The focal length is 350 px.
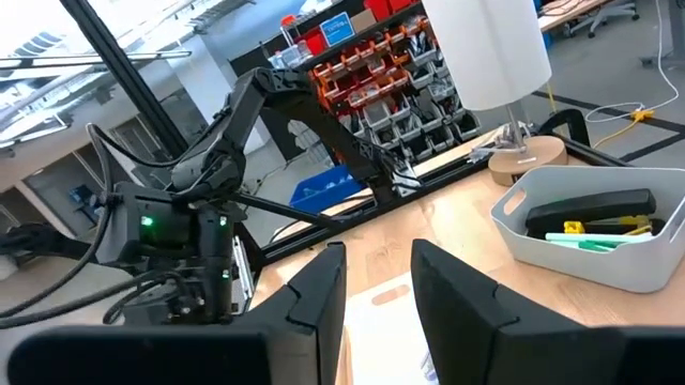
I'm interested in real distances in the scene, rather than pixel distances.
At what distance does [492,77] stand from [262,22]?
4750 millimetres

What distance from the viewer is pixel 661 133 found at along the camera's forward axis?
195.6 cm

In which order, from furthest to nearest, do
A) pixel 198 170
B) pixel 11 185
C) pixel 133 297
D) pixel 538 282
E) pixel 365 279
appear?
pixel 11 185 > pixel 365 279 > pixel 538 282 > pixel 198 170 > pixel 133 297

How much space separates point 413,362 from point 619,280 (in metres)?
0.26

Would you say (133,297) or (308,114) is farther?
(308,114)

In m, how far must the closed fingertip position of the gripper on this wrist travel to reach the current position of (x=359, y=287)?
0.54

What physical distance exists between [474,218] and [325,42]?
6.402ft

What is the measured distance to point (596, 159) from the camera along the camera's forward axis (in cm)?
59.1

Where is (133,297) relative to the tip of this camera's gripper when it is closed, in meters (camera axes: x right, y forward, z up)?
(-0.218, 0.227, -0.083)

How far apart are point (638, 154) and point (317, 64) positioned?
1989mm

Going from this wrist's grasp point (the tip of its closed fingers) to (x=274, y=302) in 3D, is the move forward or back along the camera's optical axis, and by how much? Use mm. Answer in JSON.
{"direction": "back", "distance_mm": 43}

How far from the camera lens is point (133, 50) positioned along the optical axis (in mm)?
4644

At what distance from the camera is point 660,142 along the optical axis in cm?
188.8

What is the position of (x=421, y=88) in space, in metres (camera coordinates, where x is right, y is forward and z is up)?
(0.517, 2.317, 0.716)

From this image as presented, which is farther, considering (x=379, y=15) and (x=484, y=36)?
(x=379, y=15)

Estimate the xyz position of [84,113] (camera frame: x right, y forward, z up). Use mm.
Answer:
(-3414, 4487, 1063)

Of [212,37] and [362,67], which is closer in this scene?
[362,67]

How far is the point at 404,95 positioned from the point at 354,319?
6.866 ft

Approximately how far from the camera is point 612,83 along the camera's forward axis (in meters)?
2.75

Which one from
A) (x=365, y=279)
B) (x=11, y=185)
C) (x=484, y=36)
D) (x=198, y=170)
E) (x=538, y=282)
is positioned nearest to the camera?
(x=198, y=170)

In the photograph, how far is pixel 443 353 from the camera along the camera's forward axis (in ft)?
0.26

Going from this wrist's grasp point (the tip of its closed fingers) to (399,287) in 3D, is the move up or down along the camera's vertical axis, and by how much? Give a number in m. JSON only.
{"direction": "down", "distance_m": 0.107}

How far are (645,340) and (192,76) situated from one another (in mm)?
5671

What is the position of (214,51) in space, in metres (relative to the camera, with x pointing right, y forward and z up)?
(-1.803, 4.782, 1.990)

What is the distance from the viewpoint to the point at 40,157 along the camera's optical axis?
4555 millimetres

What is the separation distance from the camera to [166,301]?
31.7cm

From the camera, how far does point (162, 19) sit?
4344mm
